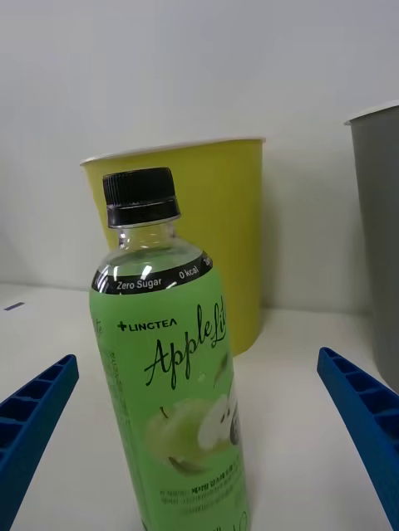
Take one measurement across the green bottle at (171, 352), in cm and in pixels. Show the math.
True size ≈ 5.6 cm
Edges: (102, 361), (228, 345)
Size in the image = √((228 − 102)² + (361 − 345)²) = 127 px
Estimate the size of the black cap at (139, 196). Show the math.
True size ≈ 2.8 cm
Edges: (106, 201), (174, 191)
Size in the image = √((174 − 106)² + (201 − 191)²) = 69 px
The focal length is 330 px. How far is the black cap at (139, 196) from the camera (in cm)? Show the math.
Distance from the camera = focal length × true size ÷ size in the image = 330 × 2.8 ÷ 69 = 13.4 cm
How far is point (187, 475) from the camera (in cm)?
14.7
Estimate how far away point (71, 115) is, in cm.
53.7
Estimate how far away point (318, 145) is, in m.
0.383
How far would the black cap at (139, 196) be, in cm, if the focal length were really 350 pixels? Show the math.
Distance from the camera = focal length × true size ÷ size in the image = 350 × 2.8 ÷ 69 = 14.2 cm
